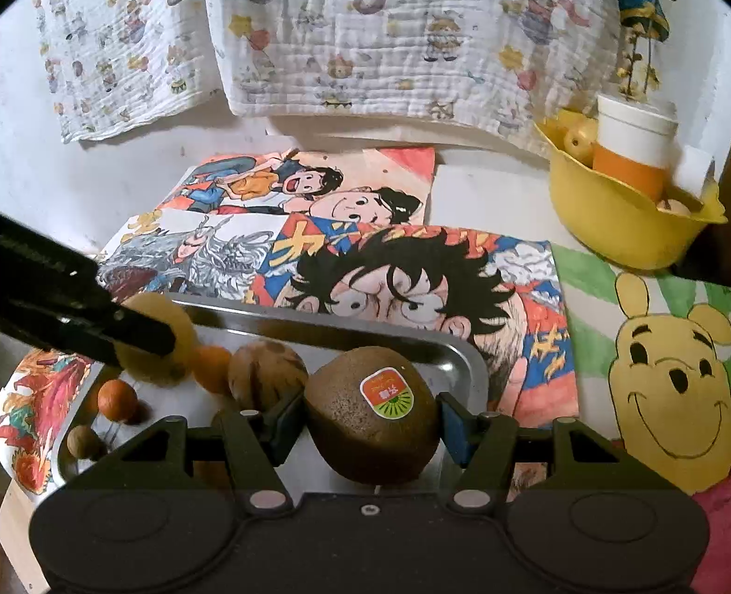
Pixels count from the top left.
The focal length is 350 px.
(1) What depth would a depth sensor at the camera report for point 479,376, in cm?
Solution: Point 479,376 is at a depth of 20.7 centimetres.
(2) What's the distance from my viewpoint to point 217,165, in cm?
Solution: From the lens, point 217,165 is about 48.2 centimetres away.
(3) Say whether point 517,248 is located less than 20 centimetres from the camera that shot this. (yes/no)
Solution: No
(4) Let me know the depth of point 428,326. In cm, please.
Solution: The range from the camera to point 428,326 is 25.3 centimetres.
